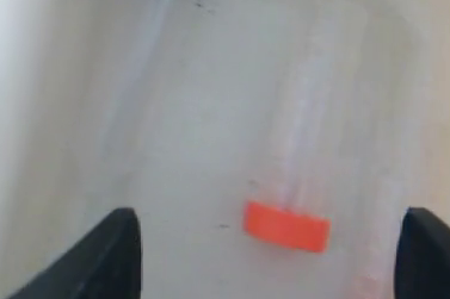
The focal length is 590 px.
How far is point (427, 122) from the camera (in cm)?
26.0
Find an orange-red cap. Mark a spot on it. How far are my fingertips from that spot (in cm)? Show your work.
Where the fingertips would meet: at (272, 251), depth ≈ 12.0 cm
Orange-red cap: at (275, 225), depth ≈ 24.8 cm
Ahead = object depth - fingertip depth = 24.8 - 12.0 = 12.8 cm
Right of the fingertips ≈ 0.1 cm
Down from the fingertips ≈ 2.3 cm
Total distance = √(ahead² + right² + down²) = √(12.8² + 0.1² + 2.3²) = 13.0 cm
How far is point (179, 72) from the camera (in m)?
0.259
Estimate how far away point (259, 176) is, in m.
0.255
